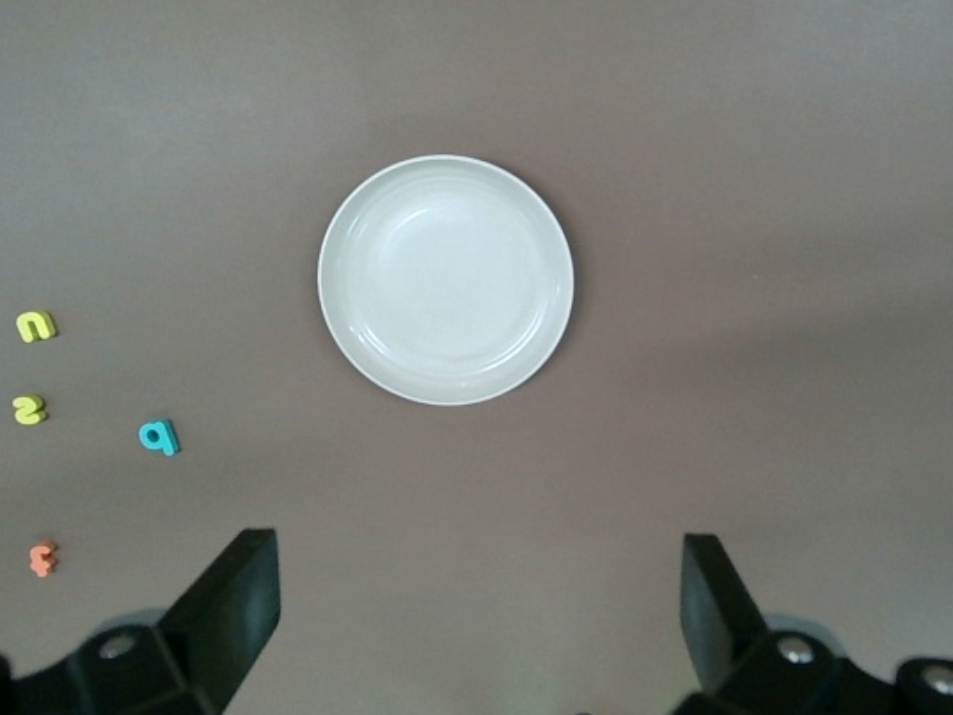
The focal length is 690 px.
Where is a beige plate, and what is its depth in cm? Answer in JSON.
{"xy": [448, 279], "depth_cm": 55.4}
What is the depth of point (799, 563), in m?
0.616
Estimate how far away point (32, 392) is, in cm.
57.9
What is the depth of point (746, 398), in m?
0.581
